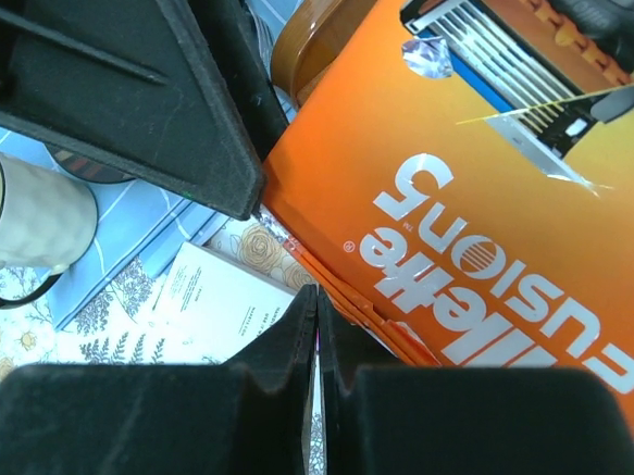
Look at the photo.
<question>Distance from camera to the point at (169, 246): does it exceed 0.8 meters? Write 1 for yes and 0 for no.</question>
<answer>0</answer>
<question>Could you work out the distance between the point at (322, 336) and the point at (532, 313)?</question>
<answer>Around 0.046 meters.</answer>
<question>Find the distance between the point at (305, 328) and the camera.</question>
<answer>The depth is 0.102 meters.</answer>
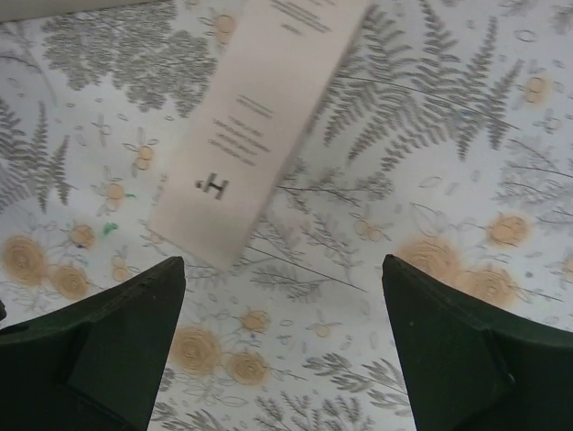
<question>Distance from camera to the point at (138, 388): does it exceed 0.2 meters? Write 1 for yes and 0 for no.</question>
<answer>0</answer>
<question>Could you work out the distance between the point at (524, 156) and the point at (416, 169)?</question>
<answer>Around 0.060 meters.</answer>
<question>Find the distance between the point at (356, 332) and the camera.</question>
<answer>The depth is 0.243 meters.</answer>
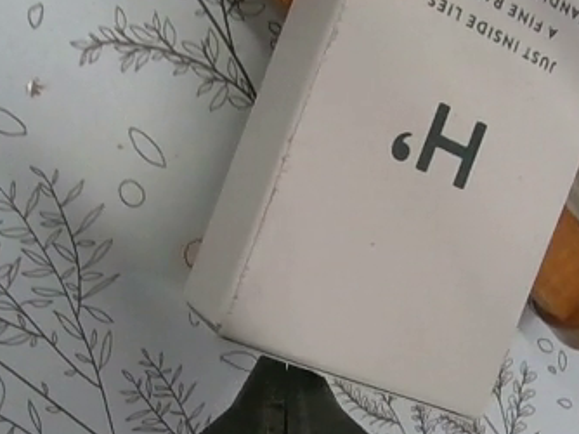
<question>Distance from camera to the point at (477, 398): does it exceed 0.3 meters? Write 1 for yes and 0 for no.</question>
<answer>0</answer>
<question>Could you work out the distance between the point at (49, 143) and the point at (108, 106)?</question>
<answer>Around 0.016 meters.</answer>
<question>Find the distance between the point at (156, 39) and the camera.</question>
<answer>The depth is 0.162 meters.</answer>
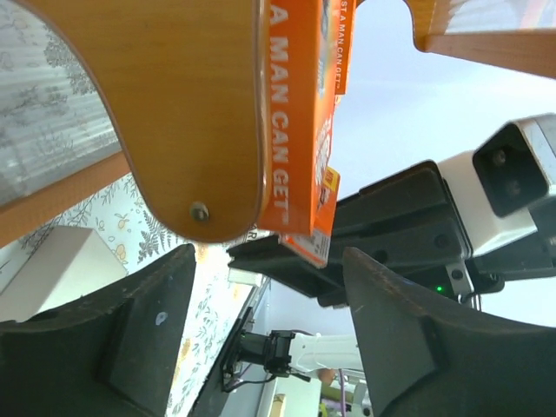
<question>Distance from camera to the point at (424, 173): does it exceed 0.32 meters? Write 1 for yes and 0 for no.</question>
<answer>0</answer>
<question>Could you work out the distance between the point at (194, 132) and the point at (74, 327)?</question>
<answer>Around 0.054 meters.</answer>
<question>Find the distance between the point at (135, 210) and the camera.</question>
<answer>The depth is 0.332 meters.</answer>
